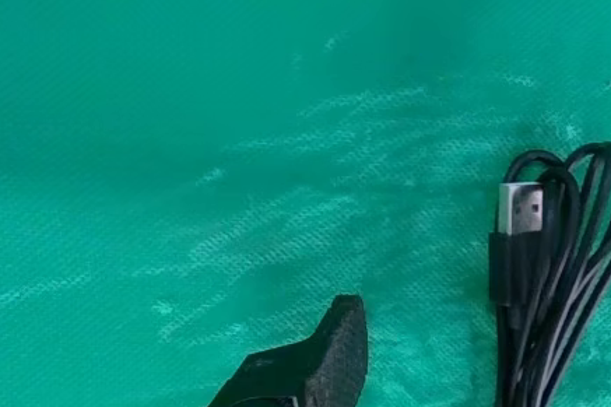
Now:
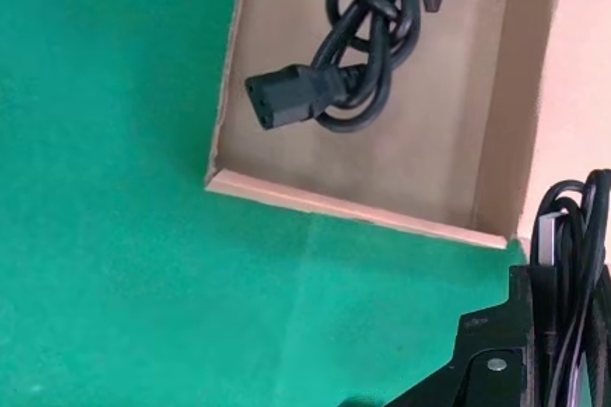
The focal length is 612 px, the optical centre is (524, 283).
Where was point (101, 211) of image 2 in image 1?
out of view
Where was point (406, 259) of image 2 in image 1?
out of view
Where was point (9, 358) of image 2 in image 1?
out of view
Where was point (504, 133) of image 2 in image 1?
out of view
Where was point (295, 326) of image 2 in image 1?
out of view
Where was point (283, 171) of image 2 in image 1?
out of view
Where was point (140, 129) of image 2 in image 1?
out of view
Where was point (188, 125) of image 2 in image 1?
out of view
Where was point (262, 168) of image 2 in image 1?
out of view
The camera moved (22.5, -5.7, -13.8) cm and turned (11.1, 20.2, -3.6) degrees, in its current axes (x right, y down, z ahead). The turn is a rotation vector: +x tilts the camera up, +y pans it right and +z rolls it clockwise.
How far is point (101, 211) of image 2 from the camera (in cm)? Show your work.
Same point in image 1: out of view, so can't triangulate
Estimated depth: about 31.2 cm
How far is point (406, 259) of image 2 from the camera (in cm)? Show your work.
Same point in image 1: out of view, so can't triangulate
Estimated depth: about 39.6 cm
